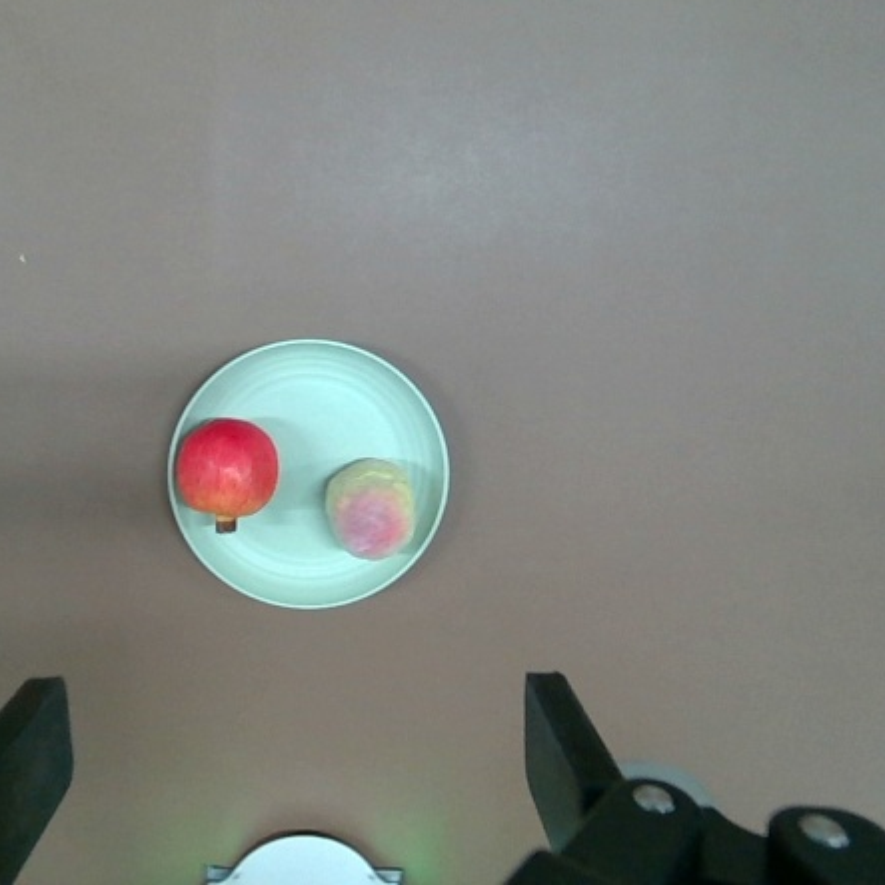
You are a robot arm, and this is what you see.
Q1. From where this photo was taken, how far away is the mottled pink-and-green fruit at (368, 494), in centimeters? Return JSON.
A1. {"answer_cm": 58.8}

Q2. From where this photo was taken, how far away is the red fruit at (226, 464), in centimeters? Return JSON.
A2. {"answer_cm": 57.2}

Q3. Relative to where the hand is now, is the red fruit at (226, 464) left or right? Return JSON.
A3. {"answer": "left"}

Q4. Where does the mottled pink-and-green fruit at (368, 494) sit, left or right, with respect to the gripper? Return JSON.
A4. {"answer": "right"}

